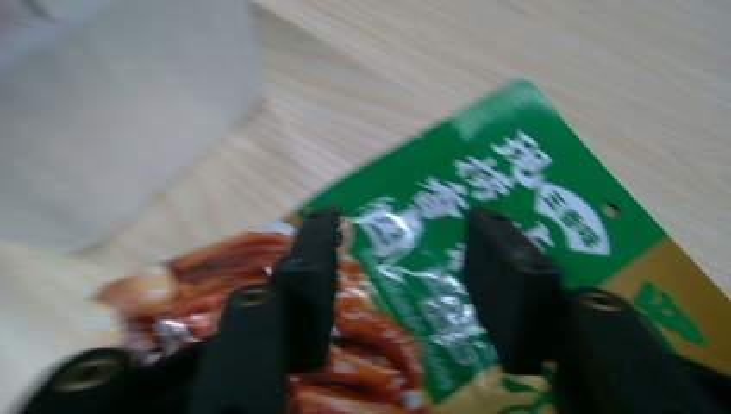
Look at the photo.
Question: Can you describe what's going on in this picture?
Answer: A glossy food packet in green, gold and reddish-brown lies on a pale wood-grain surface, with white Chinese characters and a picture of food on it. Two dark gripper fingers reach in from the bottom, in front of the packet. A blurry whitish object sits in the upper left.

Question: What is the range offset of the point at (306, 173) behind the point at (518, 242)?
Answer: ~111mm.

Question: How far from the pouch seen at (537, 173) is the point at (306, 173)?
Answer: ~116mm.

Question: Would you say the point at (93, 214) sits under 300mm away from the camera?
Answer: Yes.

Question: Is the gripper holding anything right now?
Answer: Nothing appears to be gripped; its fingers are open

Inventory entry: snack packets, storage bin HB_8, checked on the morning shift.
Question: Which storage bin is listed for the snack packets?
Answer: The snack packets are listed in storage bin HB_8.

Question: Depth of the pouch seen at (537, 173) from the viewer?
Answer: ~185mm.

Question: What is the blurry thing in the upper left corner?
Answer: A whitish, container-like object

